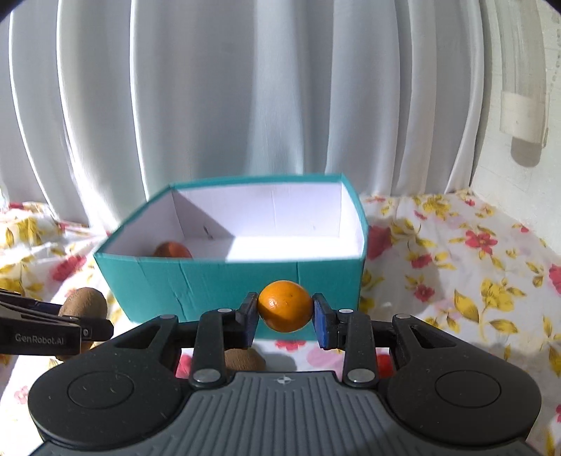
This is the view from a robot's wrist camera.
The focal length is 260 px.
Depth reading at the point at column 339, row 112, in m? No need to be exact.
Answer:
about 0.42 m
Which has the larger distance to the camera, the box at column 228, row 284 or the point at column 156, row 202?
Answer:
the point at column 156, row 202
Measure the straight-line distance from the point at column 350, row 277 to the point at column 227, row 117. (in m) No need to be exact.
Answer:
about 0.35 m
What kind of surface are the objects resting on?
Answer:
The objects are resting on a light fabric with a floral pattern.
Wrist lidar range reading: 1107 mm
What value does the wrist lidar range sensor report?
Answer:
1107 mm
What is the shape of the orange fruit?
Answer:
Round, like a sphere
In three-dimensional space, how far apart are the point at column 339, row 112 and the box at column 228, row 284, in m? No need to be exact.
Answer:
about 0.36 m
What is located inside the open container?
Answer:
A rounded brown object is inside the open container.
